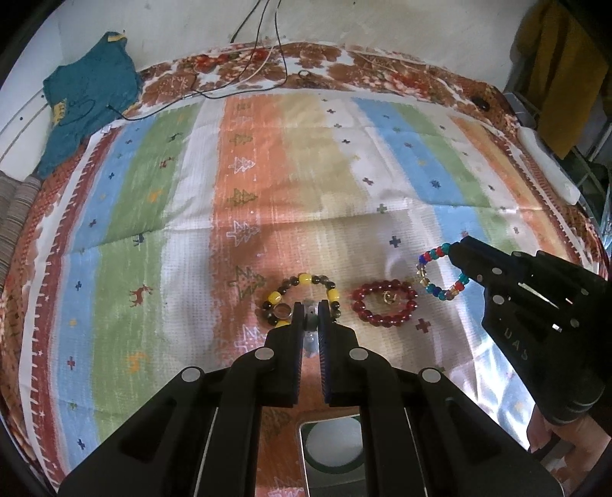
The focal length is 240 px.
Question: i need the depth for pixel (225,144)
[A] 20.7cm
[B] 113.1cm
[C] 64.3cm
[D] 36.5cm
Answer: [D]

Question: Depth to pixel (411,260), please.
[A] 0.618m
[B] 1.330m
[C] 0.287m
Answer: [C]

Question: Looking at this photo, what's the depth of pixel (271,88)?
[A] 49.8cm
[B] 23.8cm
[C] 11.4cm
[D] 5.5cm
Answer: [A]

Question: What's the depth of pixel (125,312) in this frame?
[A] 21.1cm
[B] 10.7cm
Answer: [A]

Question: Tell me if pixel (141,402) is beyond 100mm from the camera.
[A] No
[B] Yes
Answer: [B]

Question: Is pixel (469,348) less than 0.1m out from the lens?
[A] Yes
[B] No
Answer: [B]

